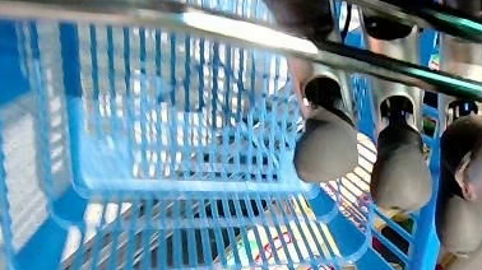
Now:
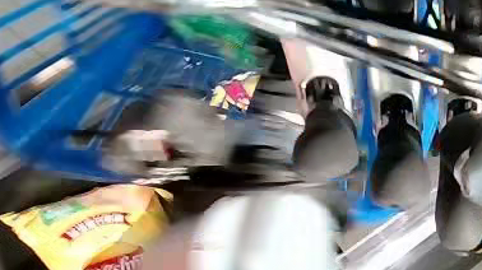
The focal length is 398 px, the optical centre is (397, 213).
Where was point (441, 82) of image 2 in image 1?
moved
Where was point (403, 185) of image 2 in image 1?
moved
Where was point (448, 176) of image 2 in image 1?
on the gripper
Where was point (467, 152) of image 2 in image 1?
on the gripper
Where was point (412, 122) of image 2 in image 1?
on the gripper
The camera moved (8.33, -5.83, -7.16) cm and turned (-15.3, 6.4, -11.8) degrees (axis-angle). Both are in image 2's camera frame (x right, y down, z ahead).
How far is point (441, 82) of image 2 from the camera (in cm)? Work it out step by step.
Match in image 1: it moved, so can't triangulate
Depth ≈ 12.8 cm
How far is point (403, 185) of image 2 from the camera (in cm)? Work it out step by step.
Match in image 1: it moved, so can't triangulate
Depth ≈ 12.2 cm
